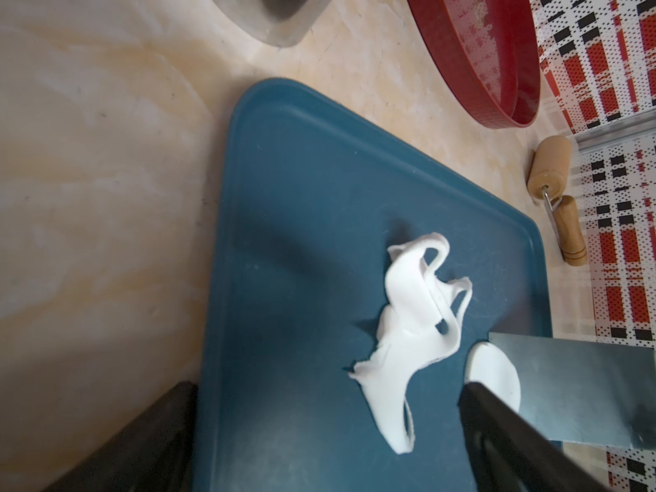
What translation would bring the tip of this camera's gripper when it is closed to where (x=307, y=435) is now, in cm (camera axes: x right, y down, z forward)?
(-0.8, 2.6, 2.3)

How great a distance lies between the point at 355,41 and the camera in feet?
0.570

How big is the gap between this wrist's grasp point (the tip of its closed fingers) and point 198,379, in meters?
0.043

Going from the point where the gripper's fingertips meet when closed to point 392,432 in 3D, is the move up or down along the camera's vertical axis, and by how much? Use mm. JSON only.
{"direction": "down", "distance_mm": 40}

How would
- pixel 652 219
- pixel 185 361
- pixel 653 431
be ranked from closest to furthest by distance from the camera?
pixel 185 361 < pixel 653 431 < pixel 652 219

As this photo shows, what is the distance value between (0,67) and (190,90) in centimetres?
5.0

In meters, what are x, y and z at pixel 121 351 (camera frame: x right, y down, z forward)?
(-0.064, 0.031, 0.086)

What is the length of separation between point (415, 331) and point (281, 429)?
8.8cm

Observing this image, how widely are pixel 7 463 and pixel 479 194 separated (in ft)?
0.950

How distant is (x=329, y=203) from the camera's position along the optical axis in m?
0.140

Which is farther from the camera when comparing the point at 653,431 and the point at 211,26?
the point at 653,431

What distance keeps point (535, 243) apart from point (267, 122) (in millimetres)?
347

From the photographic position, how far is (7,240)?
7.3 cm

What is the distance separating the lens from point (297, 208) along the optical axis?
0.418ft

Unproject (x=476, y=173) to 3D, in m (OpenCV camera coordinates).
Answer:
(0.146, -0.067, 0.271)

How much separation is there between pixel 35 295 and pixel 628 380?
34.0 centimetres

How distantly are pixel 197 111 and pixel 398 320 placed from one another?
13.5cm

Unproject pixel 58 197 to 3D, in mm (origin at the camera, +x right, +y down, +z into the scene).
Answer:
(-79, -13, 80)

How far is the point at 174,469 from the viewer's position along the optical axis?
0.088m

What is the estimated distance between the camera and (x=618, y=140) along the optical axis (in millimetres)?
640

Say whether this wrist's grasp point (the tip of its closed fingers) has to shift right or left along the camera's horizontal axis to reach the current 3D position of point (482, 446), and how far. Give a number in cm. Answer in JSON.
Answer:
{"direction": "right", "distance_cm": 4.7}

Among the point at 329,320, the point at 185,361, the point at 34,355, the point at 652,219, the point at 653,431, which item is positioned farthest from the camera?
the point at 652,219

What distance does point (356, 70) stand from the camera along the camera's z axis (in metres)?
0.172

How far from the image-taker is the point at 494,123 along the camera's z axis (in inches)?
11.15

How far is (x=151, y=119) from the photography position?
9.7cm

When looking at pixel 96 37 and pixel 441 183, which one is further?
pixel 441 183

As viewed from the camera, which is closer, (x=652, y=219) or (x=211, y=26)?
(x=211, y=26)
